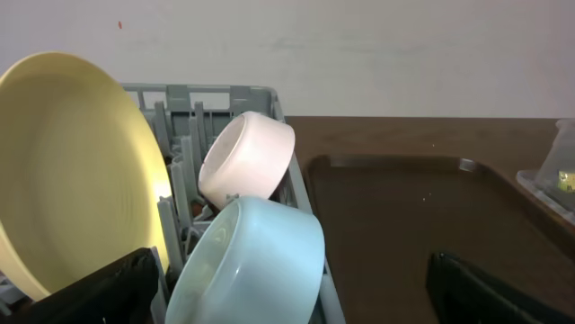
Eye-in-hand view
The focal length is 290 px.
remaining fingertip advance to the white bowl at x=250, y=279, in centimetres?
3.9 cm

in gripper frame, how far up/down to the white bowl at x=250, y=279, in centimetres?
down 4.9 cm

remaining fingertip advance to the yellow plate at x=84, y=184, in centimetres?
12.7 cm

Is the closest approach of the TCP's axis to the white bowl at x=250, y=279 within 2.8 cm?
no

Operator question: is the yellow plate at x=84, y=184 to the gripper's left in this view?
yes

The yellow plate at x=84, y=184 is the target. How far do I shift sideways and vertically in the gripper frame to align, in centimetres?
left 16.2 cm, down 4.4 cm

